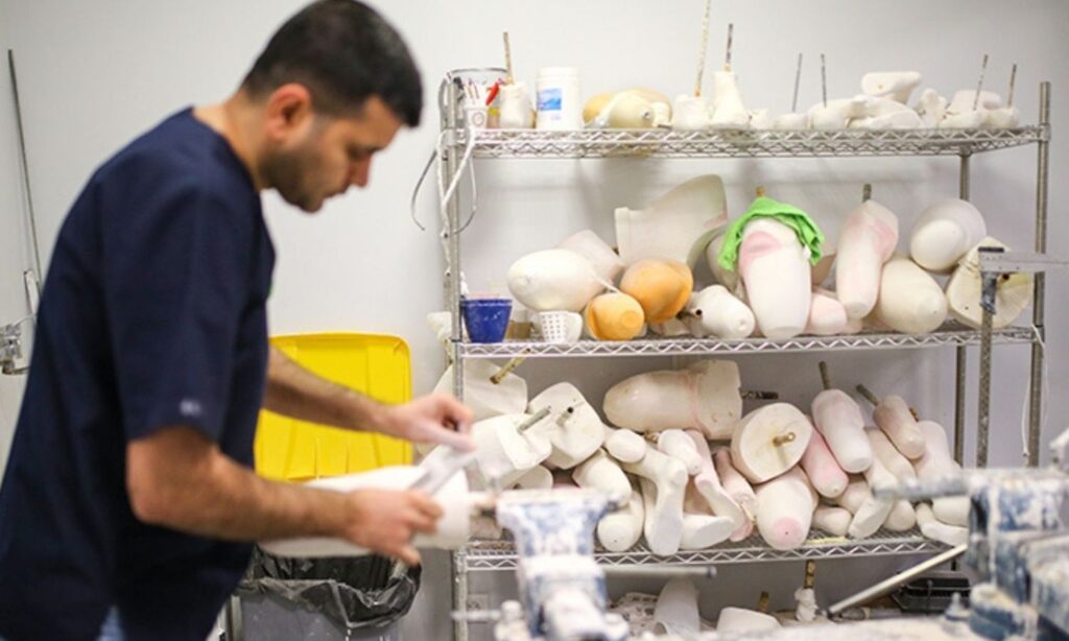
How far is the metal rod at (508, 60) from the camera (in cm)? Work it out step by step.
Edge pixels: (505, 31), (510, 82)
Real size ≈ 13.5 cm
Size in the image = √((510 − 505)² + (82 − 31)²) = 51 px
Focal length ≈ 970 px
Distance from the camera = focal length × real size / size in the image = 970 × 13.5 / 51 = 256.8 cm
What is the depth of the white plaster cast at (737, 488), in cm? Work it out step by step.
Edge pixels: (724, 446), (744, 540)
Real size ≈ 25.0 cm
Size in the image = √((744 − 724)² + (540 − 446)²) = 96 px
Distance from the camera = focal length × real size / size in the image = 970 × 25.0 / 96 = 252.6 cm
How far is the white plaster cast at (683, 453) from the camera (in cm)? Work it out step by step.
Edge pixels: (660, 432), (702, 465)
Real size ≈ 13.9 cm
Size in the image = √((702 − 660)² + (465 − 432)²) = 53 px
Distance from the camera = focal length × real size / size in the image = 970 × 13.9 / 53 = 254.4 cm
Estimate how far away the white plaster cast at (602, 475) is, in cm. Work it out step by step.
Edge pixels: (573, 471), (632, 489)
Real size ≈ 16.1 cm
Size in the image = √((632 − 573)² + (489 − 471)²) = 62 px
Distance from the camera = focal length × real size / size in the image = 970 × 16.1 / 62 = 251.9 cm
